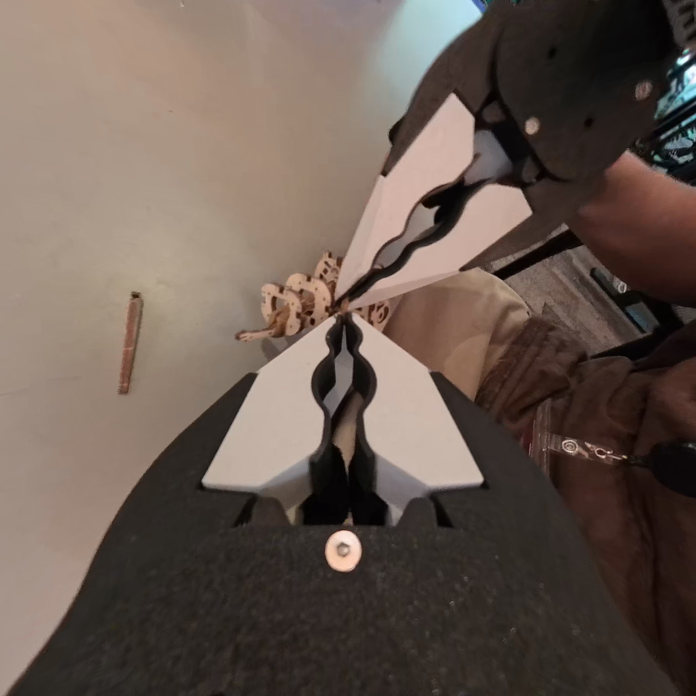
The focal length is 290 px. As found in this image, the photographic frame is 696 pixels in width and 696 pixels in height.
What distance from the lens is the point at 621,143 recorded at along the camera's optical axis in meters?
0.12

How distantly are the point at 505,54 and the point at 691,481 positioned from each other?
9.18 inches

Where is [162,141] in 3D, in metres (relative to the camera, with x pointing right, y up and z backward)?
(-0.118, 0.131, -0.186)

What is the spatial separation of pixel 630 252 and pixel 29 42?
1.439ft

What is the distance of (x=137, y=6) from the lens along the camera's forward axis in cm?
20.2

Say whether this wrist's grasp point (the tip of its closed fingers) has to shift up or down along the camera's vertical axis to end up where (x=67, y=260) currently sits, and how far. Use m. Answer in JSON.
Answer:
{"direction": "up", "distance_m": 0.030}

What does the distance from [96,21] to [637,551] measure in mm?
527

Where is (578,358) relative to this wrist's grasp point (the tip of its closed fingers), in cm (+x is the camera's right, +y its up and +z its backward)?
(29.2, -2.8, -21.8)

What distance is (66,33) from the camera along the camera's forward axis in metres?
0.18

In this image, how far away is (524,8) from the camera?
0.11 meters

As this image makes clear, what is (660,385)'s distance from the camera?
0.838 feet

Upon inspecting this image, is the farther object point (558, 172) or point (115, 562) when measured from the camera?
point (558, 172)

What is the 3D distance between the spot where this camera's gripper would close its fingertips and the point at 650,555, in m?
0.29

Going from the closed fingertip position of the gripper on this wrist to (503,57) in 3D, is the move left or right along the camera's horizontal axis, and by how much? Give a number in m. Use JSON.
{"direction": "right", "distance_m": 0.060}

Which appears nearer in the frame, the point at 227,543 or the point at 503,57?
the point at 227,543

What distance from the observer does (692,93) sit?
8.494 feet

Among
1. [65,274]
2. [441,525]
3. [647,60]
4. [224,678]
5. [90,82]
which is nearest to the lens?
[224,678]

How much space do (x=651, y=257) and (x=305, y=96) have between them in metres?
0.32

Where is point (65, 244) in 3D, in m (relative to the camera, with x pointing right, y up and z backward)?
(-0.145, 0.053, -0.150)

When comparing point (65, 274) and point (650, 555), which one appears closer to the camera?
point (65, 274)

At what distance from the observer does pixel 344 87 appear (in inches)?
10.78

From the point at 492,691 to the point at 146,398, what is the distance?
0.17 metres

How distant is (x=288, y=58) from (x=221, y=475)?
1.106 feet

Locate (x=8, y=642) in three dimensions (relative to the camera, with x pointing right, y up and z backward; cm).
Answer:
(-12.9, -11.2, -11.1)

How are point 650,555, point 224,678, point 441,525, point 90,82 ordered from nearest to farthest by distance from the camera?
point 224,678 → point 441,525 → point 90,82 → point 650,555

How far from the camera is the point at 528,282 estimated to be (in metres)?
1.49

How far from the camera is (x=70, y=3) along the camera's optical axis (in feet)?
0.60
